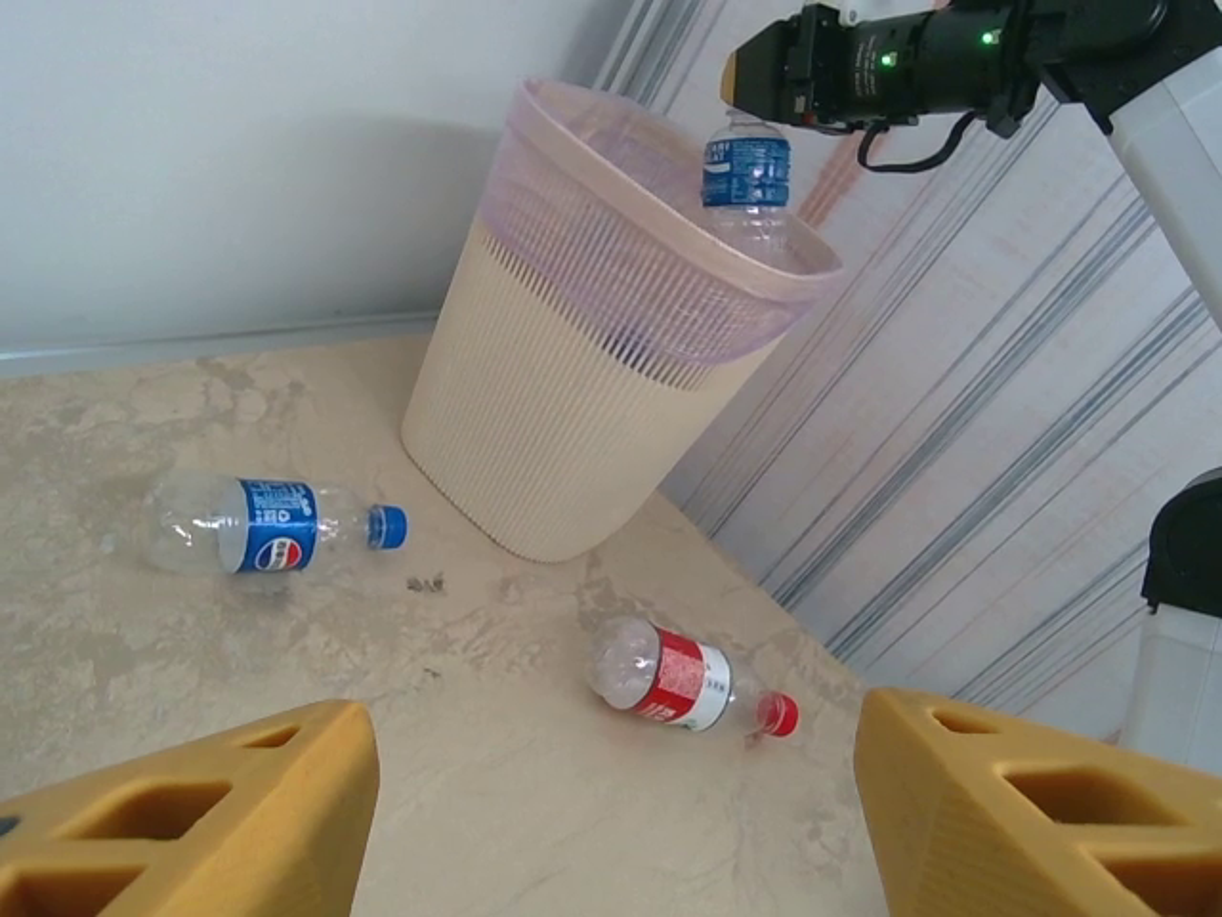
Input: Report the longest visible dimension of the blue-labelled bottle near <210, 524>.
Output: Approx. 15.9 cm
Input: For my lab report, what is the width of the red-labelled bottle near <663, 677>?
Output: Approx. 5.5 cm
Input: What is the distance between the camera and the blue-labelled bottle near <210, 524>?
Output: Approx. 42.2 cm
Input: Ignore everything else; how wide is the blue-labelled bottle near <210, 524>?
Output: Approx. 5.5 cm
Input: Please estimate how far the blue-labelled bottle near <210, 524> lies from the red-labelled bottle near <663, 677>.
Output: Approx. 29.3 cm
